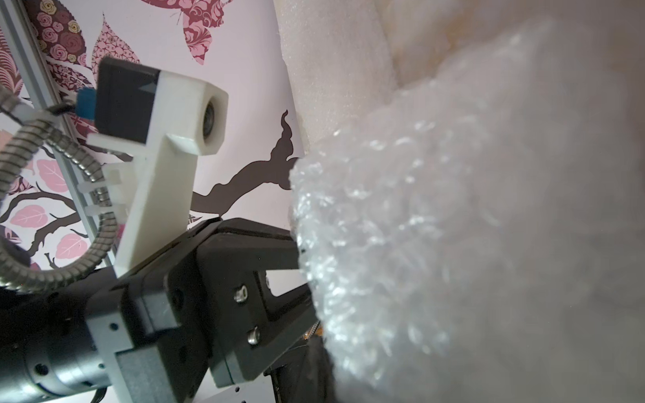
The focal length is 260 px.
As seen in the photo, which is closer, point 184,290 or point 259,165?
point 184,290

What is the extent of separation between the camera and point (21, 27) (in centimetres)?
45.3

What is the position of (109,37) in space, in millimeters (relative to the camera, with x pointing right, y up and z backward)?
(-408, 294, -514)

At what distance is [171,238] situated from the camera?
0.139 meters

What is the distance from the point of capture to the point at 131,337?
9.9cm

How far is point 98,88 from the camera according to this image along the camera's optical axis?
117 millimetres

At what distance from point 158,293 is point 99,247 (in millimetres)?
58

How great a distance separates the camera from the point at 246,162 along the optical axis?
2.021 ft

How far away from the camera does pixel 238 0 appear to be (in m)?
0.557

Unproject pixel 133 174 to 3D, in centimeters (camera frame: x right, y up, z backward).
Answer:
(-8.9, 1.2, -12.7)

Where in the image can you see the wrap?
(491, 255)

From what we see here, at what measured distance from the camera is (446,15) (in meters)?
0.131

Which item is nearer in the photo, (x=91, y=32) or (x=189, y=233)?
(x=189, y=233)

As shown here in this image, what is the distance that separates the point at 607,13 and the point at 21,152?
20.3 cm

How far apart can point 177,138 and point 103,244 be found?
0.063m

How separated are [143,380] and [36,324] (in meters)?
0.072

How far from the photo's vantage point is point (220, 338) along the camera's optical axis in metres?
0.129

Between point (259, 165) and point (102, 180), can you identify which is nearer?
point (102, 180)
